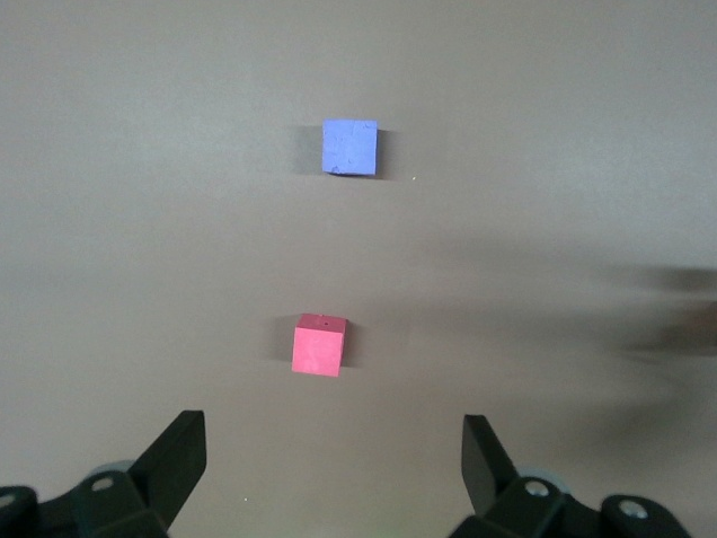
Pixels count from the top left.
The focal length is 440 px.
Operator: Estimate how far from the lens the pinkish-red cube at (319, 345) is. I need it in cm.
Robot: 54.3 centimetres or so.
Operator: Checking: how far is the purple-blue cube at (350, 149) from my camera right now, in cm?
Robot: About 49.7 centimetres.
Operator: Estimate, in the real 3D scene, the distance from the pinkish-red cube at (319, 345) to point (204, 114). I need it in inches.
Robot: Best guess: 12.7 inches.
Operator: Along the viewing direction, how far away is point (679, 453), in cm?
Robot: Roughly 61.7 centimetres.
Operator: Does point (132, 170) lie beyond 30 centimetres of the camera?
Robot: yes
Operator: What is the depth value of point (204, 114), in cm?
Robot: Approximately 54.9 centimetres.
